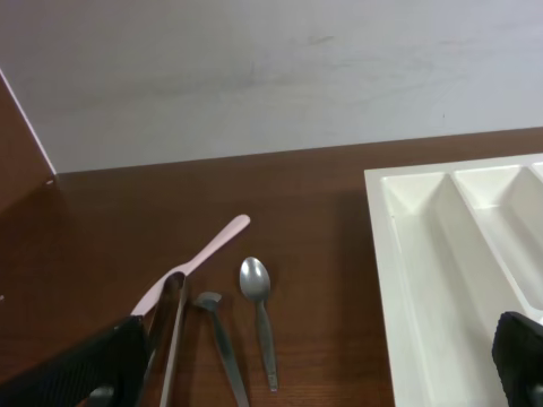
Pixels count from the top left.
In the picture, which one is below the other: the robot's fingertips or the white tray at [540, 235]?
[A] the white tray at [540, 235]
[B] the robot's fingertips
B
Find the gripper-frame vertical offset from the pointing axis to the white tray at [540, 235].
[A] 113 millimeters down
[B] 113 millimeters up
A
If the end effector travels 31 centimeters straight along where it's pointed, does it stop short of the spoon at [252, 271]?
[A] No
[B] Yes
A
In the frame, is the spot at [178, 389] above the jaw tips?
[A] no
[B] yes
A
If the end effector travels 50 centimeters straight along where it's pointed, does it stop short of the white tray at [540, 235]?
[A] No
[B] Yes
A
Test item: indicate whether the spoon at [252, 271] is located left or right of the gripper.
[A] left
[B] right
A
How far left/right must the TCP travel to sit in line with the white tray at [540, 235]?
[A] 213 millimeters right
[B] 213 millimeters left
A
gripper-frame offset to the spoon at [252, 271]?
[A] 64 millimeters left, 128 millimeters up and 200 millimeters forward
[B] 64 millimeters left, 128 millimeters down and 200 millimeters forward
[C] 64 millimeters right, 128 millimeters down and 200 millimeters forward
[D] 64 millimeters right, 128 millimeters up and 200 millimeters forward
B
